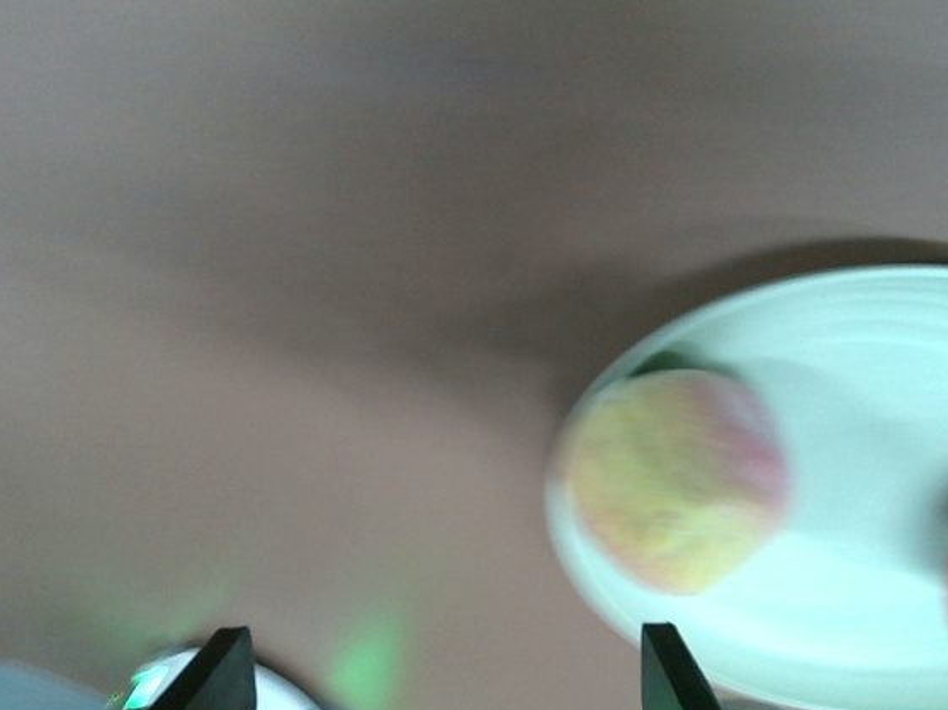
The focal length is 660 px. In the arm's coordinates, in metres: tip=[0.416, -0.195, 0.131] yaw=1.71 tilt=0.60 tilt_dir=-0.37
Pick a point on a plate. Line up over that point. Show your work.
Plate: pixel (889, 372)
Spot straight below the gripper: (563, 363)
Offset right in the picture ≈ 0.111 m
Offset up in the picture ≈ 0.022 m
Picture right, in the arm's axes = (cos(yaw), sin(yaw)) = (cos(1.71), sin(1.71)) = (-0.139, 0.990)
Picture up, in the arm's axes = (-sin(yaw), cos(yaw)) = (-0.990, -0.139)
Move = offset right * picture right + offset up * picture up = 0.111 * (-0.139, 0.990) + 0.022 * (-0.990, -0.139) = (-0.037, 0.107) m
New position = tip + move = (0.416, -0.195) + (-0.037, 0.107) = (0.379, -0.088) m
Length of the move = sqrt((-0.037)^2 + 0.107^2) = 0.113 m
Lined up already (within 0.02 m)? 0.113 >= 0.02, so no
